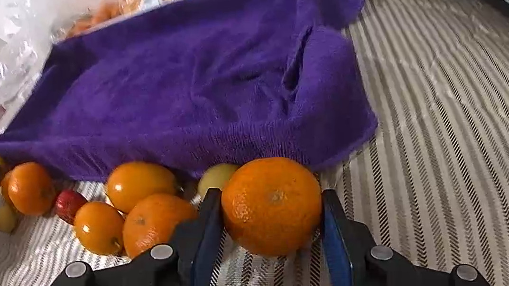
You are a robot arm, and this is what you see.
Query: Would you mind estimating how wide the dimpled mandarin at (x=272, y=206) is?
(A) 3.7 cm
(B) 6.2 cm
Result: A
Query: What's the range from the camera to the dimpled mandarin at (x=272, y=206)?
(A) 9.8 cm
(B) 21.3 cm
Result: A
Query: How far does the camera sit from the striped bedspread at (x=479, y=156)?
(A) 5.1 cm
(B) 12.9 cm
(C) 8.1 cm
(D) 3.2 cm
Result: B
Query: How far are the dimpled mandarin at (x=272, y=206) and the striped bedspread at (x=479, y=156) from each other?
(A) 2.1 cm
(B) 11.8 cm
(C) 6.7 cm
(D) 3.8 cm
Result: B
